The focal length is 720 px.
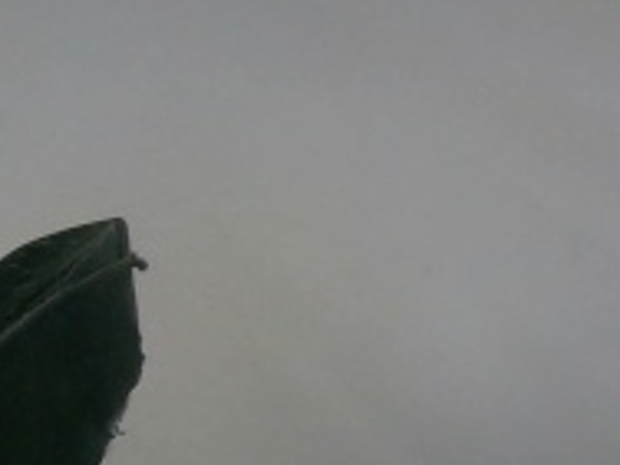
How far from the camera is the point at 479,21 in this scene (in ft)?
1.311

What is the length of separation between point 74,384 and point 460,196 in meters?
0.246

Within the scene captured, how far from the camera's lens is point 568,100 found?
1.133 ft

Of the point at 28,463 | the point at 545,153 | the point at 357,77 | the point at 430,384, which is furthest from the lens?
the point at 357,77

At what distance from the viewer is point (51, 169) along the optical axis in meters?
0.334

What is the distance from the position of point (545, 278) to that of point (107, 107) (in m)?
0.225

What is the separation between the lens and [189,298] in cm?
27.8

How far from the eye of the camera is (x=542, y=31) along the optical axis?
0.391 meters

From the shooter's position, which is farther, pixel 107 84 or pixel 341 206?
pixel 107 84

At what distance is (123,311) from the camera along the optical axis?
0.280 feet

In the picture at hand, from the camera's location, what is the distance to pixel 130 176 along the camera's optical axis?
32.8cm

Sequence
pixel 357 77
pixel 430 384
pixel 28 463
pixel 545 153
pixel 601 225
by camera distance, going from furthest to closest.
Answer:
pixel 357 77, pixel 545 153, pixel 601 225, pixel 430 384, pixel 28 463

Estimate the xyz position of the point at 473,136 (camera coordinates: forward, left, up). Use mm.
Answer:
(330, -77, 45)

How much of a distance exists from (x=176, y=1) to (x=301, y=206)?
193 mm

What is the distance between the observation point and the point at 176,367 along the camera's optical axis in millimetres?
257

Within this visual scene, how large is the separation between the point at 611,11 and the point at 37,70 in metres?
0.321

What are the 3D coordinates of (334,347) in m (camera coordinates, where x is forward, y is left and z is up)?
(0.256, -0.010, -0.041)

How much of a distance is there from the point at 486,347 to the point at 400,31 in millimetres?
213

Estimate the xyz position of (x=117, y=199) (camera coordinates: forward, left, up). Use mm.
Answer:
(317, 80, 14)

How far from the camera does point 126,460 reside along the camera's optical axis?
9.25 inches

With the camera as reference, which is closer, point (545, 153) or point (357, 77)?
point (545, 153)

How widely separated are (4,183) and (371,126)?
6.40 inches

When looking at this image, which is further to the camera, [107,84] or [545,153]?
[107,84]
